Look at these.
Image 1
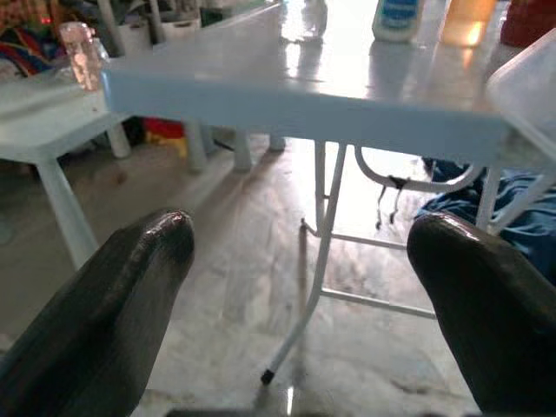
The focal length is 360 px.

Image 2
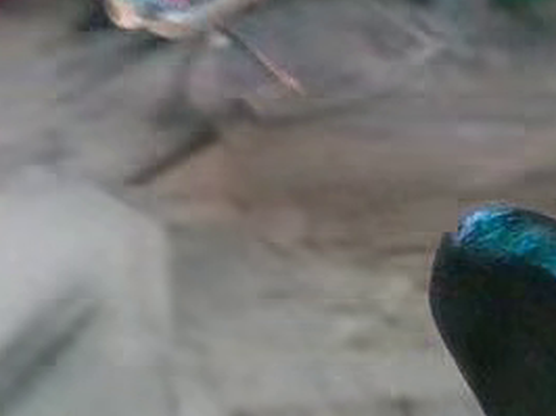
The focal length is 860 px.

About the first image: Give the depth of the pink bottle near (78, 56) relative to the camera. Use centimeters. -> about 106.3 cm
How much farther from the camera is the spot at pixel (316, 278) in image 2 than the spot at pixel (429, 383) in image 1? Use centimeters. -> 28.4 cm
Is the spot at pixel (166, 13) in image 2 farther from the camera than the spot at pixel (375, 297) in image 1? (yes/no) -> yes
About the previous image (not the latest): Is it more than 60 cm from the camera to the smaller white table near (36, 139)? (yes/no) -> yes
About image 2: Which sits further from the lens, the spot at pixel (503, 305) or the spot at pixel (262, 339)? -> the spot at pixel (262, 339)
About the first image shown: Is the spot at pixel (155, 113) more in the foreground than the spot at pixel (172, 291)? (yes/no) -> no
